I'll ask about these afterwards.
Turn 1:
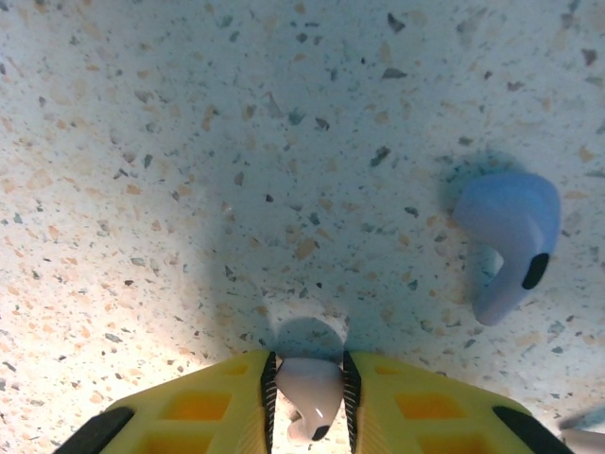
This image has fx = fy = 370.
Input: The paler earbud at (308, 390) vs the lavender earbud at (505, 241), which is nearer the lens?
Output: lavender earbud
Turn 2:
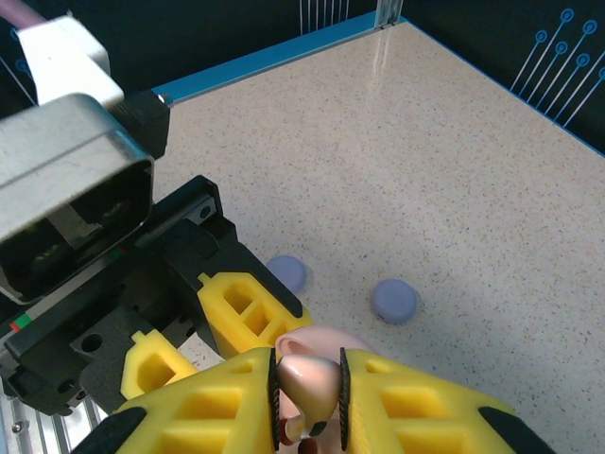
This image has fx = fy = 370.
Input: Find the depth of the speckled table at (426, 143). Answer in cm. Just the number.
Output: 56.2
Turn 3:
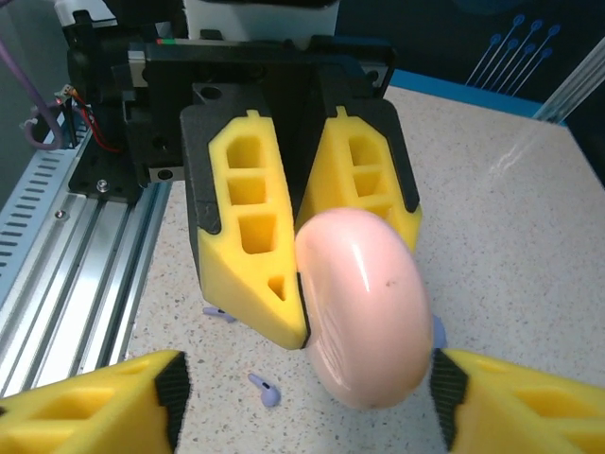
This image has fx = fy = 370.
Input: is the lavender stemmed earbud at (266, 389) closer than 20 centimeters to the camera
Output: nope
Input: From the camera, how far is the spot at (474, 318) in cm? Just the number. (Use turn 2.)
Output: 41.1
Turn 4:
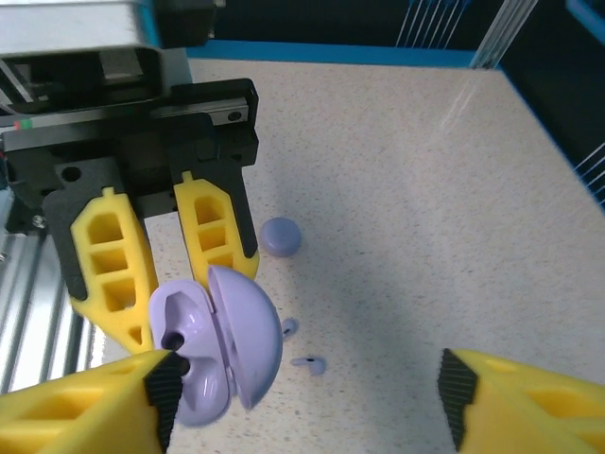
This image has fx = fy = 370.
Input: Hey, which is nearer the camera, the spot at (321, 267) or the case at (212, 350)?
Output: case at (212, 350)
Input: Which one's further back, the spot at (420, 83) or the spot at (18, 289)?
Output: spot at (420, 83)
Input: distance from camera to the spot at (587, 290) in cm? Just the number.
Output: 47.8
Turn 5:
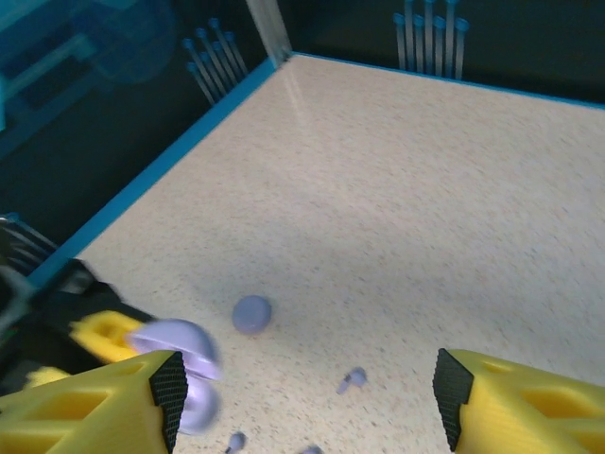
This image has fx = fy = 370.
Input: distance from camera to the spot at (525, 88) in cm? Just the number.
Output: 58.0
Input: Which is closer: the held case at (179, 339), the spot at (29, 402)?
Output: spot at (29, 402)
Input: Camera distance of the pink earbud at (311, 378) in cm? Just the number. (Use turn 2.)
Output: 8.1
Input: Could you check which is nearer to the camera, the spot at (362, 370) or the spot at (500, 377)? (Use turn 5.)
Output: spot at (500, 377)
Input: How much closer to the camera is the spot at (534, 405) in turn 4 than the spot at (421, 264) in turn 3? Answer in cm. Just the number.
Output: 39.0
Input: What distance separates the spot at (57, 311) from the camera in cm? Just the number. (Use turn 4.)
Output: 36.6
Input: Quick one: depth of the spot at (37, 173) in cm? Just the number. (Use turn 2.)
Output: 7.4
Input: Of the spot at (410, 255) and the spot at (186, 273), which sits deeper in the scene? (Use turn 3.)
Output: spot at (186, 273)
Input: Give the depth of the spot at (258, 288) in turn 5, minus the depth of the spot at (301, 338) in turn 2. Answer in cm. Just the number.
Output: 38.9
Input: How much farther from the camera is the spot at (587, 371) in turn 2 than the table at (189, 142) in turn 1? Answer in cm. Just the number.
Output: 30.9
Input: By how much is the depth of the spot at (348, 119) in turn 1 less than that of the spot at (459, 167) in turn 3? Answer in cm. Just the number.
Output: 51.2
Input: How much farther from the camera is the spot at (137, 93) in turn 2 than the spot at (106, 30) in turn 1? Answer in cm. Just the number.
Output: 3.6
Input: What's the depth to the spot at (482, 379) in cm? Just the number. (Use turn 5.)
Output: 7.1
